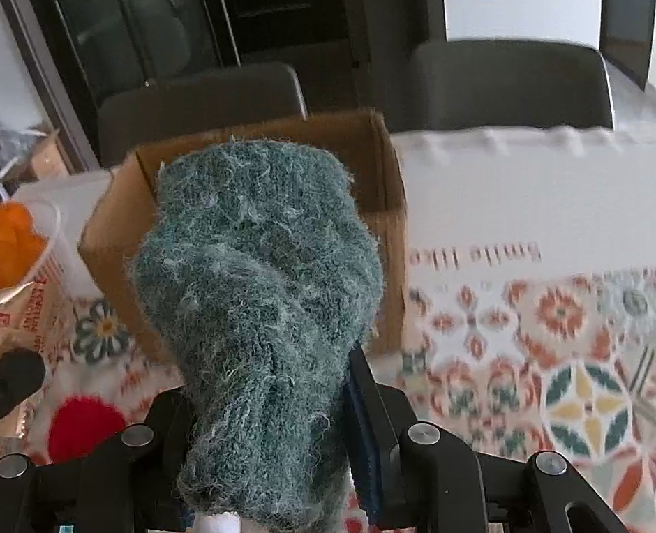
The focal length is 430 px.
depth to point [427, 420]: 31.4 cm
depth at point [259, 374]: 8.3 cm
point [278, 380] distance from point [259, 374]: 0.4 cm
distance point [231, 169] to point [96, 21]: 166.9 cm
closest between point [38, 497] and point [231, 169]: point [38, 497]
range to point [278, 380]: 8.4 cm
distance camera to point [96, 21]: 126.7 cm
